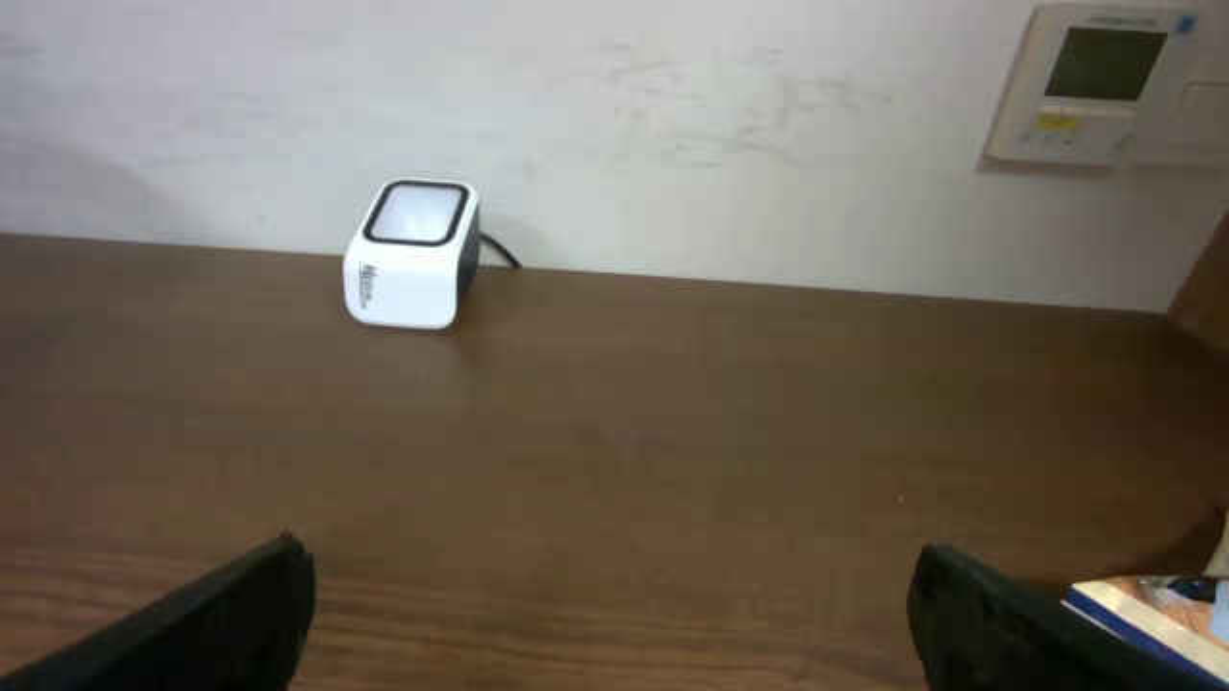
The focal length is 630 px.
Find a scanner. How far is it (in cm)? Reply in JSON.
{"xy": [413, 254], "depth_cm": 48.5}
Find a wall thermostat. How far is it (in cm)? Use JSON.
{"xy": [1105, 79], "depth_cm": 52.3}
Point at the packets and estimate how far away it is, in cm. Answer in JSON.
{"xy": [1156, 613], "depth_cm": 23.9}
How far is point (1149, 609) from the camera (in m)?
0.240
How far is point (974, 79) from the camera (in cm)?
53.2
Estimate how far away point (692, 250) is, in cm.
61.8
